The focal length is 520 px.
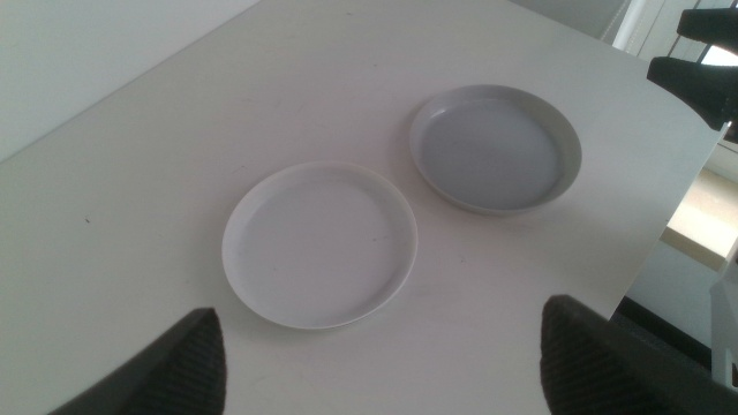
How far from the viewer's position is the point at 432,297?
0.487 meters

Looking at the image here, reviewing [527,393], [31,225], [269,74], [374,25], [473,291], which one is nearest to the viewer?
[527,393]

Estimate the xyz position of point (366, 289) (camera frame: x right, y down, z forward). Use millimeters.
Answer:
(-8, 75, 489)

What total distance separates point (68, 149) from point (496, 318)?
20.18 inches

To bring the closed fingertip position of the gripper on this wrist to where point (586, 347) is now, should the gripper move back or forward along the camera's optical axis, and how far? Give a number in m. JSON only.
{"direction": "back", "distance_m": 0.023}

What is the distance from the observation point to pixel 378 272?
0.500 m

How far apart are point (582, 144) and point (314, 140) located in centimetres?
31.2

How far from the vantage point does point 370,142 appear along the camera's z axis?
0.613 metres

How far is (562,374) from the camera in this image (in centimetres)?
10.7

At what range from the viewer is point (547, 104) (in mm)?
618

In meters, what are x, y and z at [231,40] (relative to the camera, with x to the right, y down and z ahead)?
(-0.201, -0.237, 0.733)

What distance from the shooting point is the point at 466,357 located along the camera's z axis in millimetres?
452

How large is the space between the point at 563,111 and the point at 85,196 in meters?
0.556

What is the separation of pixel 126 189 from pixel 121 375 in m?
0.538

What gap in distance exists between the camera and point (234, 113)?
2.115 feet

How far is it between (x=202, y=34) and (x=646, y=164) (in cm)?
57.8

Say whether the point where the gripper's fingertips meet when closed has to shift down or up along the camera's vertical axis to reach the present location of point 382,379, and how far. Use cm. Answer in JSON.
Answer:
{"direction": "down", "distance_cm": 11.5}

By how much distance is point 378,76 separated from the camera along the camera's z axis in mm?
686

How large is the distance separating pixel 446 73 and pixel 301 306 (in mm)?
377

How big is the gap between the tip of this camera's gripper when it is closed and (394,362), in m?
0.347

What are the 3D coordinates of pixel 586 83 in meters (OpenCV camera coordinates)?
(0.270, -0.161, 0.668)

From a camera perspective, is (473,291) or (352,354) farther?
(473,291)

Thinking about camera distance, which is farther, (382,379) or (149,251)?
(149,251)

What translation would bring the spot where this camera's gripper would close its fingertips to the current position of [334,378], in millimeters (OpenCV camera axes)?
(-37, 114, 323)

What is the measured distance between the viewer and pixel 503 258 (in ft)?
1.678

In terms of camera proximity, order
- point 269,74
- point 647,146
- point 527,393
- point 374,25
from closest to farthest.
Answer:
point 527,393
point 647,146
point 269,74
point 374,25

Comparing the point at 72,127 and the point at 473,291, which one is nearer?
the point at 473,291
